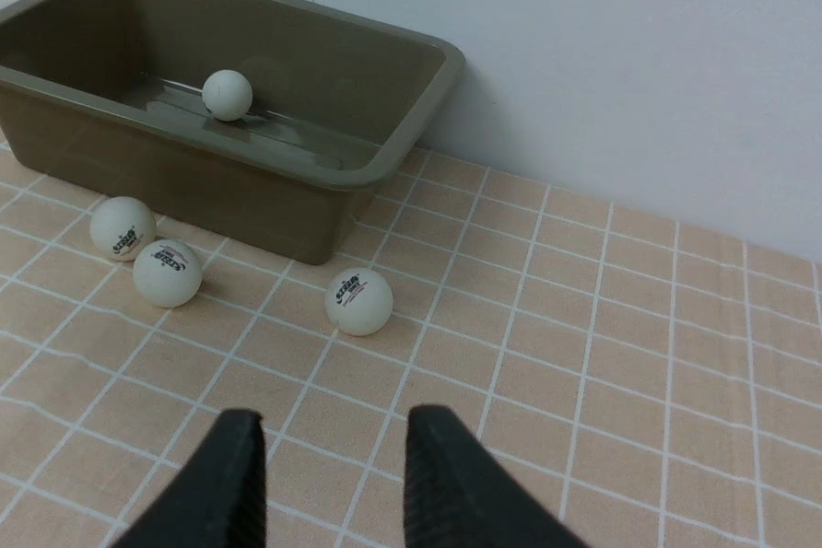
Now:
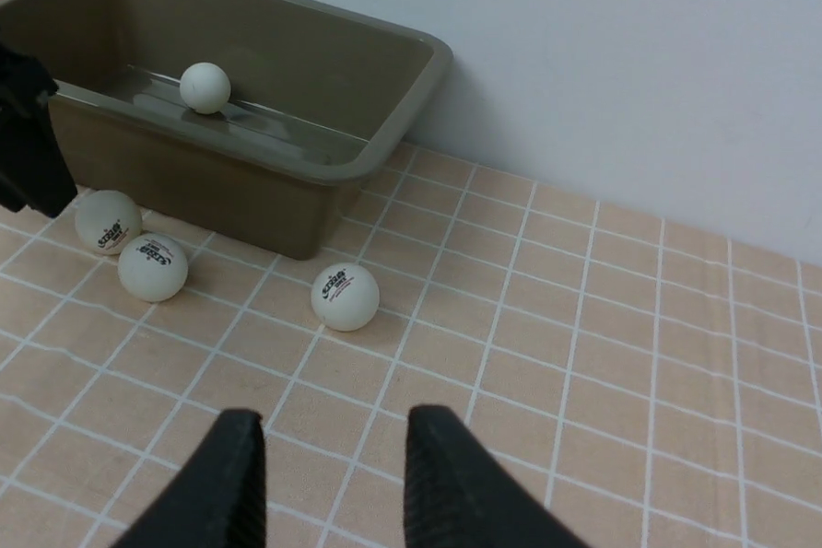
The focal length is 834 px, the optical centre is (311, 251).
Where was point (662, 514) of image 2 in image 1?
[678, 518]
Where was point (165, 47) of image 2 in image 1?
[179, 54]
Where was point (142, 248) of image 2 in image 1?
[156, 254]
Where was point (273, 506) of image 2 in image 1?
[286, 509]
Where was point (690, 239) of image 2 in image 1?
[705, 242]
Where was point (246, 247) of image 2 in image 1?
[259, 252]
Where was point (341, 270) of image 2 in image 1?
[354, 275]
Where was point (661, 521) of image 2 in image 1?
[677, 526]
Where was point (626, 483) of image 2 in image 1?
[642, 487]
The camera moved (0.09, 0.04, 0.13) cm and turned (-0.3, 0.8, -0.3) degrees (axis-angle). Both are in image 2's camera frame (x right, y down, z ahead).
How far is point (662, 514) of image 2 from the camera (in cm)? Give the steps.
In image 1: (678, 518)
Lens distortion: small
Without the rotation = (678, 518) rotated by (0.3, -0.8, 0.3) degrees = (662, 513)
Shift in y = 513 - 514 = -1 px, too small to triangulate
Estimated depth ≈ 42.2 cm
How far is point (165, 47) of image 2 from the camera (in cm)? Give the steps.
In image 1: (179, 54)
Lens distortion: small
Without the rotation = (179, 54) rotated by (0.3, -0.8, 0.3) degrees = (168, 48)
Shift in x = 168 - 165 = 3 px, too small to triangulate
Estimated depth ≈ 69.6 cm
